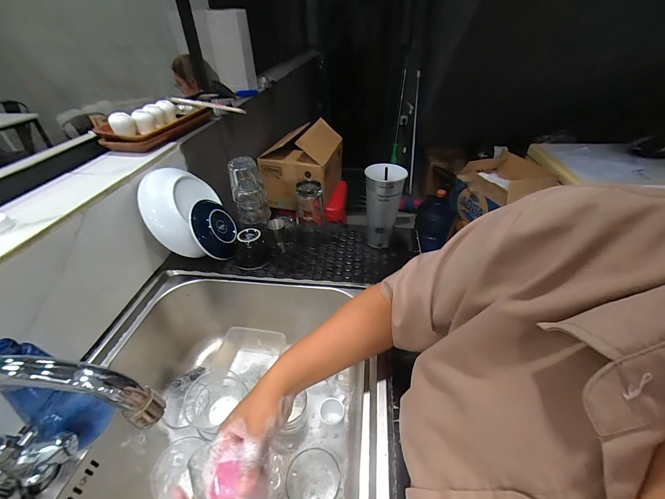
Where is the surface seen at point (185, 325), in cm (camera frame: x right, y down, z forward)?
(-34.5, 18.0, 70.3)

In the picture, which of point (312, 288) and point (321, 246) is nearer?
point (312, 288)

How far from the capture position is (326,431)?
59.3cm

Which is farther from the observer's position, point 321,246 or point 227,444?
point 321,246

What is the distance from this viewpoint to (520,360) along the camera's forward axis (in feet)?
0.70

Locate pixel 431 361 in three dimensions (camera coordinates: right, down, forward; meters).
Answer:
(0.092, 0.104, 0.280)

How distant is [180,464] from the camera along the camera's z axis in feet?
1.73

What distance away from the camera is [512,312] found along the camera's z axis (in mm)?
210

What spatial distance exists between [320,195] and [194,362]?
0.51 metres

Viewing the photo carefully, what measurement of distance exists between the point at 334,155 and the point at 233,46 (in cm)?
55.7

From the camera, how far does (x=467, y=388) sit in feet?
0.79

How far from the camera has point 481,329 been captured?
234 mm

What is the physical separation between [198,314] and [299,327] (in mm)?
234

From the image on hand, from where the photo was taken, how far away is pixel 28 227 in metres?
0.43

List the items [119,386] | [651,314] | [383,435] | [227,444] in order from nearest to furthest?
[651,314] → [119,386] → [227,444] → [383,435]

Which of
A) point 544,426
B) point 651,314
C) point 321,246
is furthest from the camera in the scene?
point 321,246

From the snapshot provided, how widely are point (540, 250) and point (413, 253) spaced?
48.5 cm

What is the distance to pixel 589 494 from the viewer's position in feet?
0.49

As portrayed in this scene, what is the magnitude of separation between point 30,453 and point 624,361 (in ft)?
1.85

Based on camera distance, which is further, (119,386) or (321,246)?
(321,246)

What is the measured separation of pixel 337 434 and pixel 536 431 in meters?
0.49

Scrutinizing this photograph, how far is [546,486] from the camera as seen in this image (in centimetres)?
16.7

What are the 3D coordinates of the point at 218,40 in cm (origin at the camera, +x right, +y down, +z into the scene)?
(-40.2, -73.6, 105.5)
